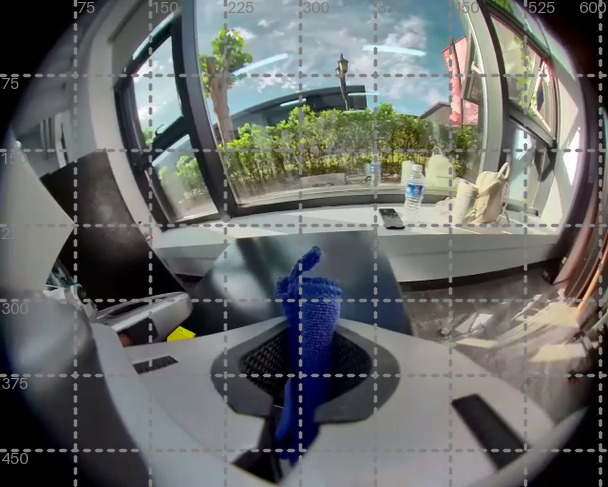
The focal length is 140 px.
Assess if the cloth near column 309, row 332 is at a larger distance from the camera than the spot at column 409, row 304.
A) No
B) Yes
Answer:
A
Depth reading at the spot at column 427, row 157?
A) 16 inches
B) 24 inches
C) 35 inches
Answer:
B
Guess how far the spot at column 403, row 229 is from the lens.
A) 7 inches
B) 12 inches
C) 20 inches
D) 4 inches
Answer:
C
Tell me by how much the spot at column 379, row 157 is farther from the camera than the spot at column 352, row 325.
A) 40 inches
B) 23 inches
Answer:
B
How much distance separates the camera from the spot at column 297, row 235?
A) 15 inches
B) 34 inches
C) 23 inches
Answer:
A
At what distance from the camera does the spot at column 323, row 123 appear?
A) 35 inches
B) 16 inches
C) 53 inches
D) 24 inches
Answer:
D
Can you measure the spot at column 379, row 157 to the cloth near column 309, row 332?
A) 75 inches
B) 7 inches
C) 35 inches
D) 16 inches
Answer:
C
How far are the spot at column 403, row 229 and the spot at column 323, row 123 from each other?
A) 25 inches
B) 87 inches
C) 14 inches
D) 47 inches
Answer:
A
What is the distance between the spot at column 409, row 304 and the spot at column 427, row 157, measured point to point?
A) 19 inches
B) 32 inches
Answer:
B
